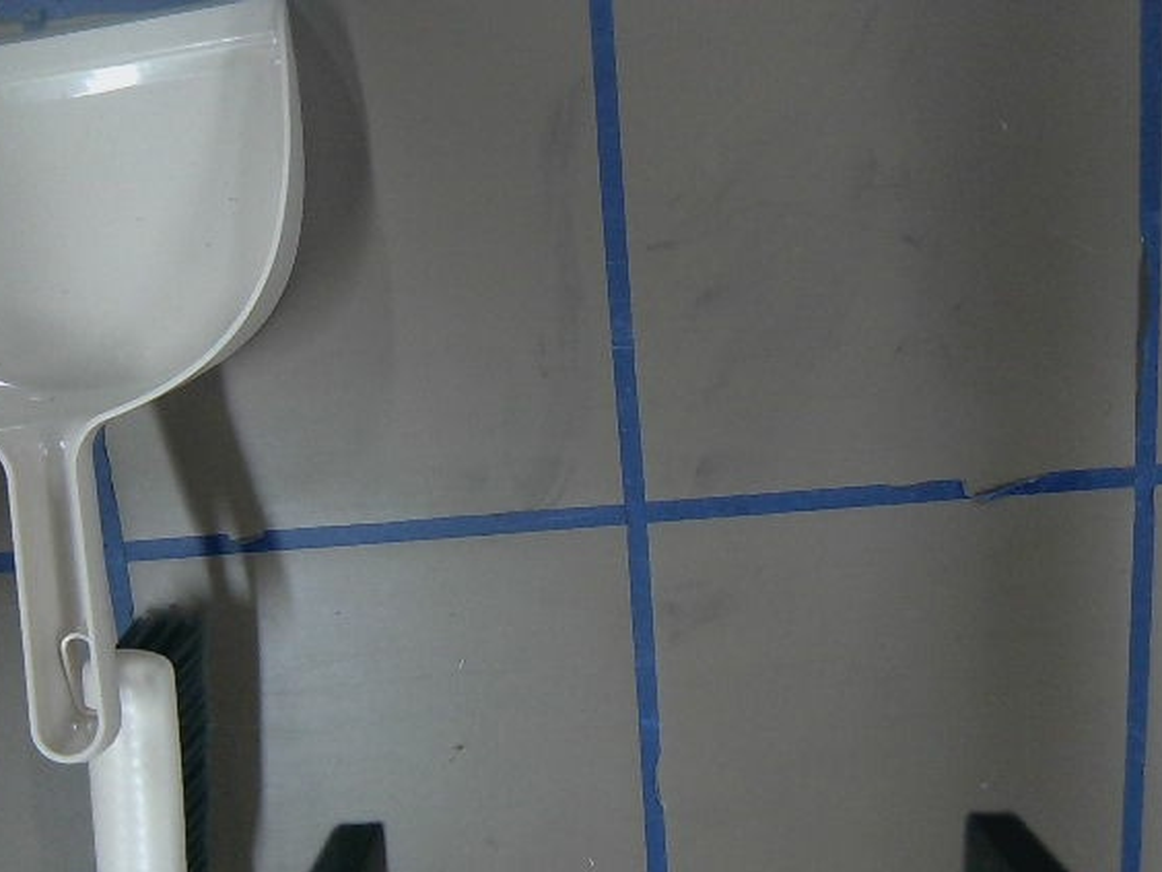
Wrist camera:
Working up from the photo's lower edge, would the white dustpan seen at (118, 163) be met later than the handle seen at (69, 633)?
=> yes
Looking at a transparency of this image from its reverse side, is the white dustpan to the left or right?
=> right
